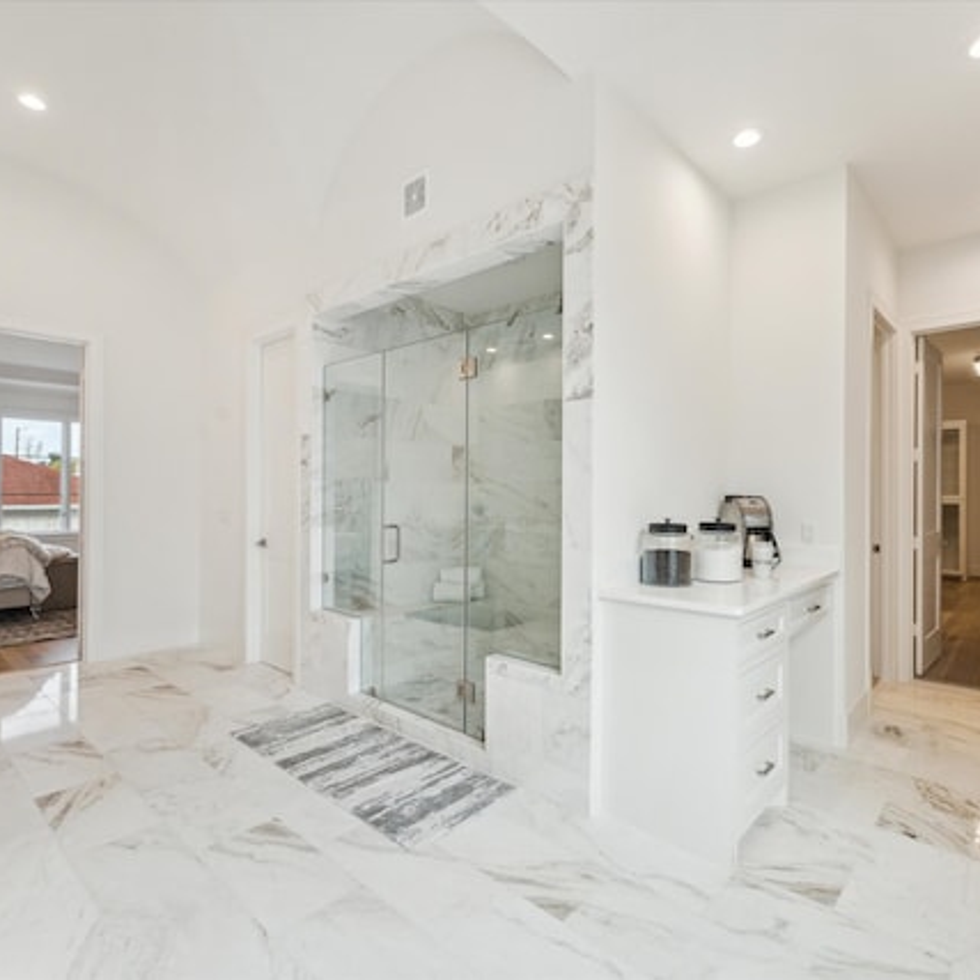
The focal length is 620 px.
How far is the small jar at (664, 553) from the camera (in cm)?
243.8
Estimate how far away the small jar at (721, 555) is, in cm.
248.2
